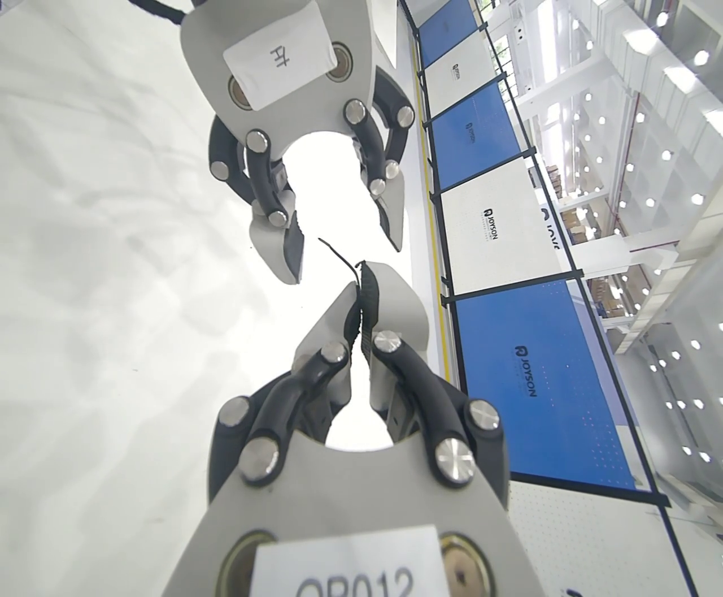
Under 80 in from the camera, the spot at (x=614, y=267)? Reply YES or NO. NO
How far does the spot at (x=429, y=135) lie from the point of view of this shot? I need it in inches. 131.4 in.
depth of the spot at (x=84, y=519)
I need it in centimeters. The depth is 14.1 cm.
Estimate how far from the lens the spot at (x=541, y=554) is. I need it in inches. About 56.2 in from the camera.
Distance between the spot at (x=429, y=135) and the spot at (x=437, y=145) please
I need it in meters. Close to 0.244 m.
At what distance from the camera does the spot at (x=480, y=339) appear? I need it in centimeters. Looks like 226.0 cm.
